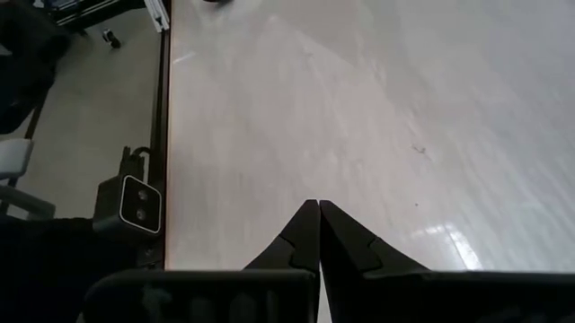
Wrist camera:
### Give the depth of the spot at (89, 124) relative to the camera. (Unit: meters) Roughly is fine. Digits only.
1.75

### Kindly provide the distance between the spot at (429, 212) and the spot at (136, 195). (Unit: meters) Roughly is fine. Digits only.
0.23

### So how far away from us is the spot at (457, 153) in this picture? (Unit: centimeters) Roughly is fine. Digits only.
22

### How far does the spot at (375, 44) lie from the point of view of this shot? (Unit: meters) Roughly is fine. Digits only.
0.31

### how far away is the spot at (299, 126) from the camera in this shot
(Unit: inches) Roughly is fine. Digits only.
11

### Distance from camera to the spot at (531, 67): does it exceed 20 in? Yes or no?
No.

